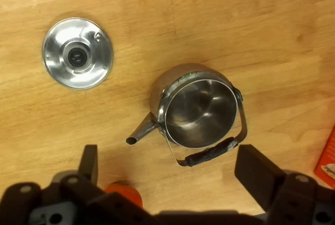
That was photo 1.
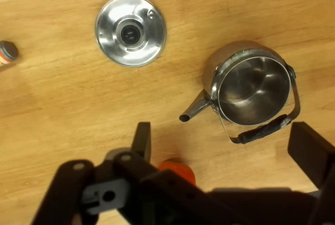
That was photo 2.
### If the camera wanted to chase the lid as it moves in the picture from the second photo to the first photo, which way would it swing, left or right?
left

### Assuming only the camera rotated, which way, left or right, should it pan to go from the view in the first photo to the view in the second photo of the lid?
left

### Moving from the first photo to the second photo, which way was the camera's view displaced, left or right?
left

